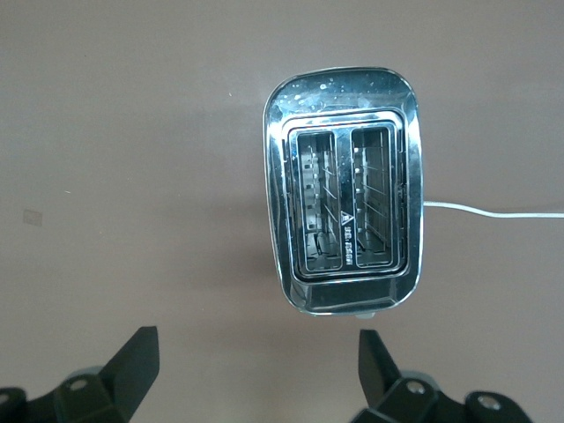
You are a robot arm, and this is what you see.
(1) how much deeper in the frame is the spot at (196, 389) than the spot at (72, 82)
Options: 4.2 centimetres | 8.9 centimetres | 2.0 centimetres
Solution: 8.9 centimetres
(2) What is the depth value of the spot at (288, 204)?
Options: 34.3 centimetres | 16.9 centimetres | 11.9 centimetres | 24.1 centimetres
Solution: 34.3 centimetres
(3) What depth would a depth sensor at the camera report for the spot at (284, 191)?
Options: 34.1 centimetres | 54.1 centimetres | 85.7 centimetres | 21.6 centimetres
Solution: 34.1 centimetres
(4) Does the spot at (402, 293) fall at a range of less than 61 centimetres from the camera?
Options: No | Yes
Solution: Yes
